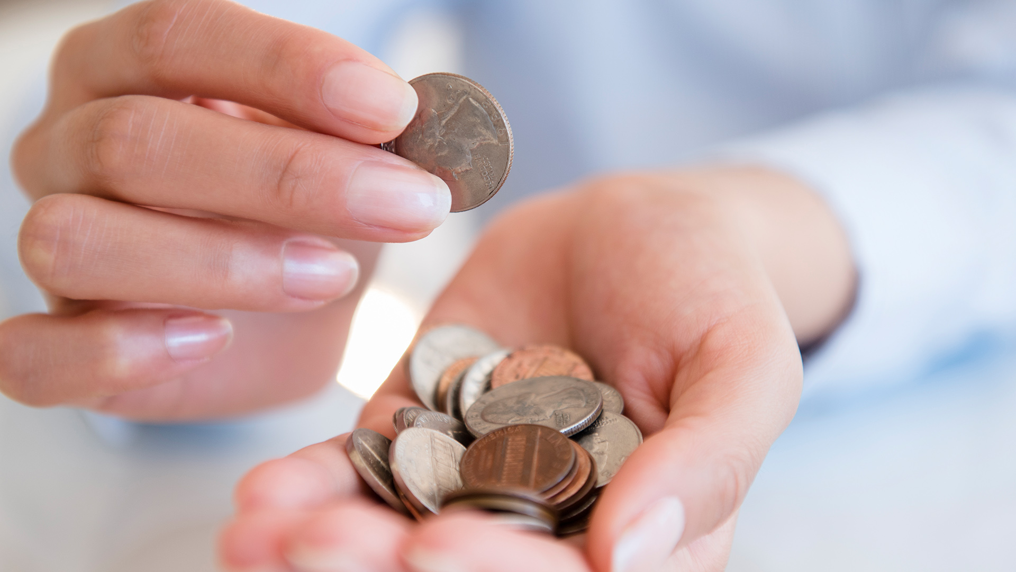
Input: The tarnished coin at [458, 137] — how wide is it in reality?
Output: 2.4 centimeters
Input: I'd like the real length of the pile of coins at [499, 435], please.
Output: 4.9 centimeters
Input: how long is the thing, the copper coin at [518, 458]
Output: 1.9 centimeters
